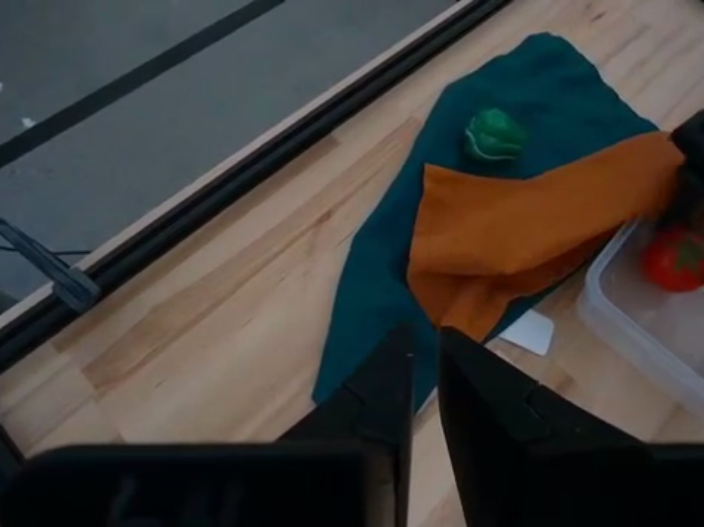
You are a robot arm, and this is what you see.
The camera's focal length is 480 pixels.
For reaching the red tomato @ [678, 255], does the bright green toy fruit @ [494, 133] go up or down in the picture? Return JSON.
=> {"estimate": "down"}
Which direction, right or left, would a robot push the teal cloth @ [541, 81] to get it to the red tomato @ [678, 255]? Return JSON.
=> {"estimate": "right"}
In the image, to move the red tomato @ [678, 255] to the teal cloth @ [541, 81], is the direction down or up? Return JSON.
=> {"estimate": "up"}
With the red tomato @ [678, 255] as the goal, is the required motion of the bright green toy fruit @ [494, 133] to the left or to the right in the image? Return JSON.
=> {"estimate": "right"}
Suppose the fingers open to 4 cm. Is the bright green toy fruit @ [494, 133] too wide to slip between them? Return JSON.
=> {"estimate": true}
